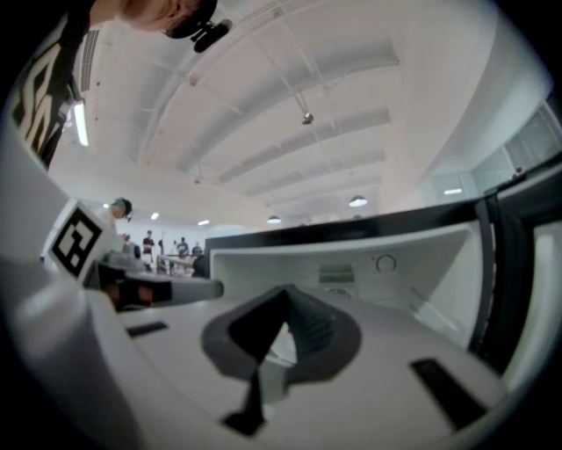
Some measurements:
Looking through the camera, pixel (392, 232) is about 0.10 m away.
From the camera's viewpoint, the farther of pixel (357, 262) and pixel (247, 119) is pixel (247, 119).
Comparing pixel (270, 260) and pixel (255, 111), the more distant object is pixel (255, 111).
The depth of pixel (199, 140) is 1.90 m.
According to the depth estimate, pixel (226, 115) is 1.60 m from the camera.
